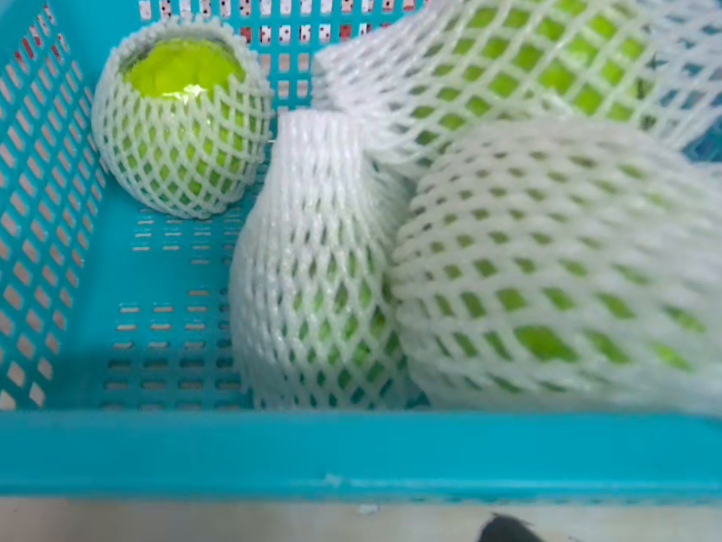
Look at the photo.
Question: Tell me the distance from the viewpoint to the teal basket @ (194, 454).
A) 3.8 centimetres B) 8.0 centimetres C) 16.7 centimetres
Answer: B

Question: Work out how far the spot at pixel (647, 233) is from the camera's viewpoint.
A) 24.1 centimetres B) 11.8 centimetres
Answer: B

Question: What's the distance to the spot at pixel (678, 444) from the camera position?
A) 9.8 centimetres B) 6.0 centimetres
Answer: A

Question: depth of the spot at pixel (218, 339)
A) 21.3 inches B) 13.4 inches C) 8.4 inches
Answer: C

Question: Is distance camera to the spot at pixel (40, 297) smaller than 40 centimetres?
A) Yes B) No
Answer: A

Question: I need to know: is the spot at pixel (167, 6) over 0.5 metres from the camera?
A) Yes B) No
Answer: B

